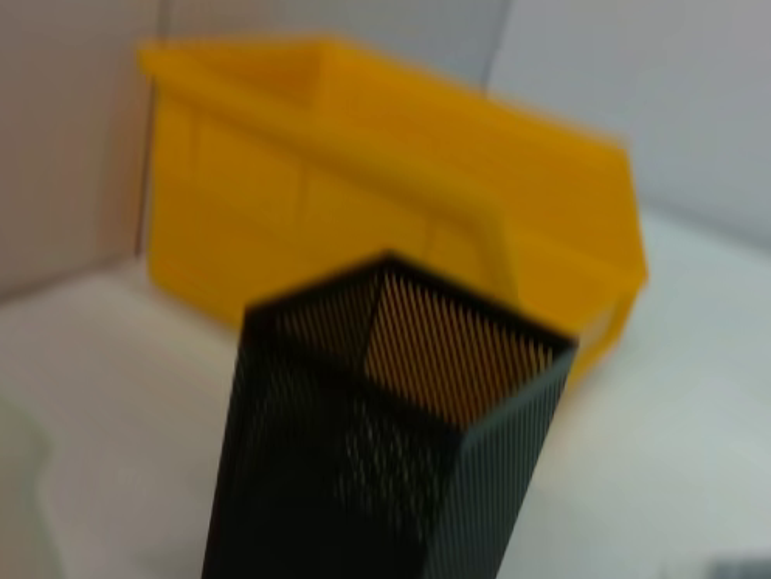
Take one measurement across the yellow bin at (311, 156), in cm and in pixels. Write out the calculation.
Actual span: about 23.9 cm
Edge pixels: (153, 162), (639, 236)
Apparent span = sqrt((639 - 153)^2 + (236 - 162)^2) = 492 px
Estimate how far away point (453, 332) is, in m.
0.309
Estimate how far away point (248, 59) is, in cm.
47.2
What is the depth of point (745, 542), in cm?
40.9
